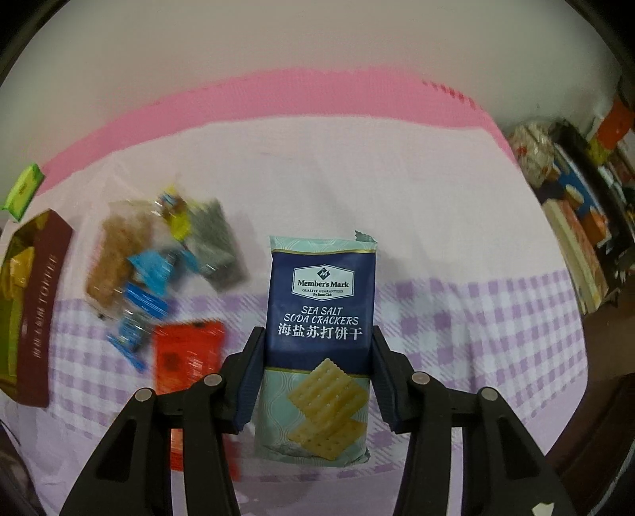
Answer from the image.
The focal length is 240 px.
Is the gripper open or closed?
Open, around the cracker packet
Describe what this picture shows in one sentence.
A black gripper reaches toward a blue and pale green packet of sea salt soda crackers on a cloth-covered table, with other small snack packets and a brown box to the left.
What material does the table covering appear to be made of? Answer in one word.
Fabric
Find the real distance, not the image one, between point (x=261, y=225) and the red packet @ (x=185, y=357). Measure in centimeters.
12.2cm
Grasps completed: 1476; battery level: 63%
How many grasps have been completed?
1476 grasps have been completed.
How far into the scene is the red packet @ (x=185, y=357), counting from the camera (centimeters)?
14.2cm
